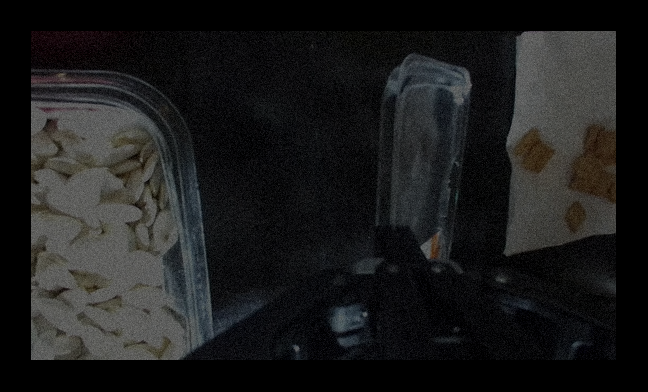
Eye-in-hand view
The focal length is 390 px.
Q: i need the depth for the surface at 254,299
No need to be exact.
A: 267 millimeters
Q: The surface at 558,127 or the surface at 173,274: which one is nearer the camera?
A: the surface at 173,274
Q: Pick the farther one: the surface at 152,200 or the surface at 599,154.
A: the surface at 599,154
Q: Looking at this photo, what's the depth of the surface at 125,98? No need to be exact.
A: 161 millimeters
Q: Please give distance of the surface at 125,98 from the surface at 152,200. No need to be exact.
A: 47 millimeters
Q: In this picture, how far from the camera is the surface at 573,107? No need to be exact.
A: 284 millimeters
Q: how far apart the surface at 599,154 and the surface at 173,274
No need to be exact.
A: 315 millimeters
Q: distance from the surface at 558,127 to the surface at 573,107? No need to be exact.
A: 17 millimeters
